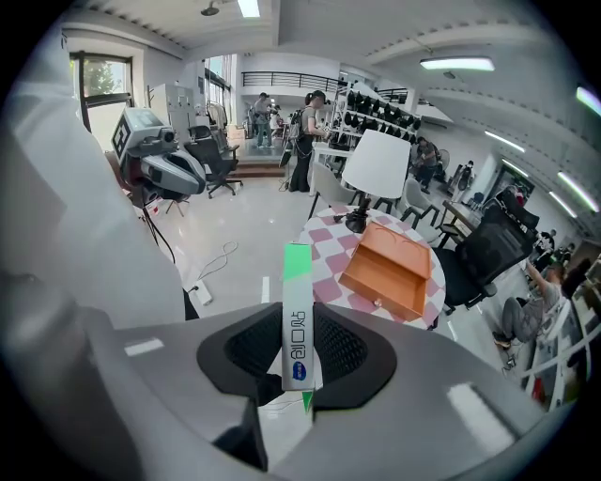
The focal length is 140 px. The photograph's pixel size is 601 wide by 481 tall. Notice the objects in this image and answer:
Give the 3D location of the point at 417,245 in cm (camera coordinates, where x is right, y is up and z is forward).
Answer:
(41.1, -3.1, 42.0)

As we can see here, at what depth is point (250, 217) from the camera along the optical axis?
1.750 m

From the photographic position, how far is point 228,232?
5.004 feet

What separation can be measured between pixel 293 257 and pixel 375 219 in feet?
2.128

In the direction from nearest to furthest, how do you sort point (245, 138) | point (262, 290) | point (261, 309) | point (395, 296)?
point (261, 309) < point (395, 296) < point (262, 290) < point (245, 138)

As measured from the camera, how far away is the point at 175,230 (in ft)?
4.774

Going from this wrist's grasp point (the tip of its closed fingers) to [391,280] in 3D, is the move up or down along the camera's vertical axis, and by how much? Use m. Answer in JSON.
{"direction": "down", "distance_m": 0.083}

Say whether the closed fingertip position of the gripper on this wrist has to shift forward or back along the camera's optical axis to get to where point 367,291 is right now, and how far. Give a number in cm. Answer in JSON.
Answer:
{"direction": "forward", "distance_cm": 23.0}

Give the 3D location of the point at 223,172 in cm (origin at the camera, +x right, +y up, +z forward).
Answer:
(-118.0, 97.6, 187.4)

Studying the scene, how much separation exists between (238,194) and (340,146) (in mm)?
1784

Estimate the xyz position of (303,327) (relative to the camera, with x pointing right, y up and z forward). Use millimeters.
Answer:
(2, -65, 92)

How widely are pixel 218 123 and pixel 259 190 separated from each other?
3284 mm

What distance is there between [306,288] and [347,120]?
10.780 feet

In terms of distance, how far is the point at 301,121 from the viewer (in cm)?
159.4

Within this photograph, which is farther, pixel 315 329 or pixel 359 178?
pixel 359 178

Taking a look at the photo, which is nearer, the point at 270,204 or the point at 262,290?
the point at 262,290

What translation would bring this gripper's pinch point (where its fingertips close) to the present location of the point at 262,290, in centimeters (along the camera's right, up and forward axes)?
(-30.4, -37.8, 96.8)

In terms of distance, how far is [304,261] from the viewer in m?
0.109

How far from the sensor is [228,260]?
1.248 m

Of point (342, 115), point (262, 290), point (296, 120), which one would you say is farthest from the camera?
point (342, 115)

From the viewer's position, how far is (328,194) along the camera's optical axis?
1.231 m

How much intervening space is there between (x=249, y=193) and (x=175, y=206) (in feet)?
4.148

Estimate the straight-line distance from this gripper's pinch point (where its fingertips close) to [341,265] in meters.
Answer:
0.356

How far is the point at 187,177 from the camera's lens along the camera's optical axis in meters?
0.164

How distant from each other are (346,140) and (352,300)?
10.434 ft

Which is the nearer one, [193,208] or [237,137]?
[193,208]

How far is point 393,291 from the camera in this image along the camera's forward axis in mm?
363
